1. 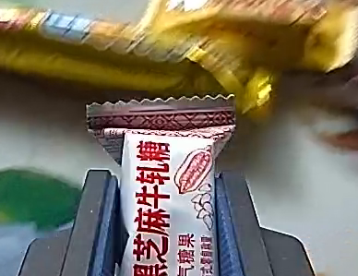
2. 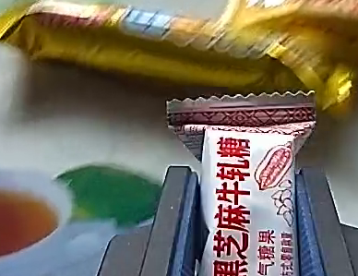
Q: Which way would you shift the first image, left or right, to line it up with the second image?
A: right
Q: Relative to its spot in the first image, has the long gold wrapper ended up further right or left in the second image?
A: right
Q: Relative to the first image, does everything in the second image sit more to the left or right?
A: right
